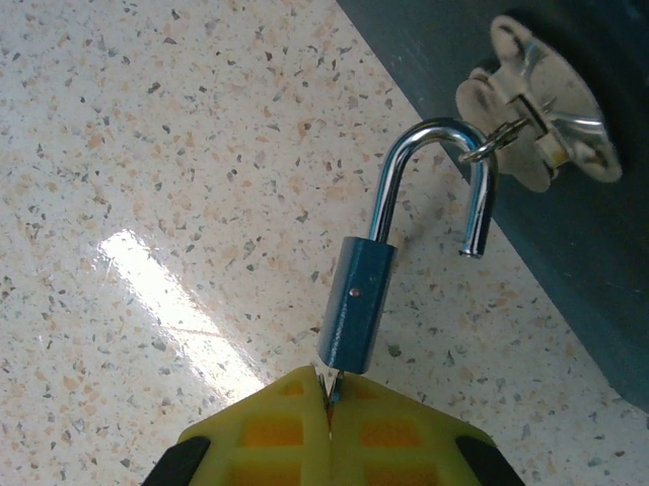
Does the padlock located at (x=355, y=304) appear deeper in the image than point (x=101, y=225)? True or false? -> False.
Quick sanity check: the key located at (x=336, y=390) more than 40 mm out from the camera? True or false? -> True.
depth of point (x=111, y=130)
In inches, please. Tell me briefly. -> The camera is separated from point (x=111, y=130) by 4.7 in.
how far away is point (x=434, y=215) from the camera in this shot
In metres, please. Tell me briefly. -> Point (x=434, y=215) is at a depth of 0.109 m.
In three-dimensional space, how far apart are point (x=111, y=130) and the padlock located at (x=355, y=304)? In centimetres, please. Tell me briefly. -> Straight-line distance, point (x=111, y=130) to the padlock located at (x=355, y=304): 9.5 cm.
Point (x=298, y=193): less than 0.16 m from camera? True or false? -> True.
